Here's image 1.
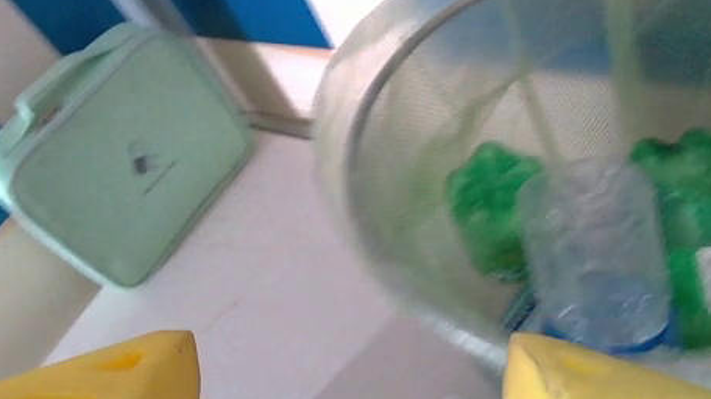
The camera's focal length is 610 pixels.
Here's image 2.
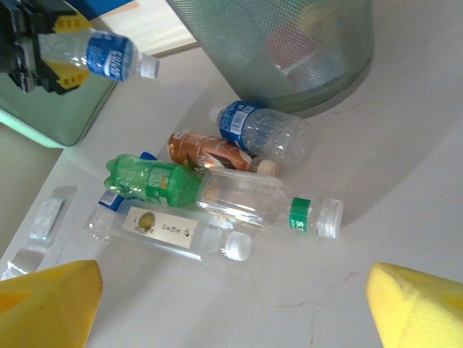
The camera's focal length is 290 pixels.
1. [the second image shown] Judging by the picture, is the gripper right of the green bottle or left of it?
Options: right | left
right
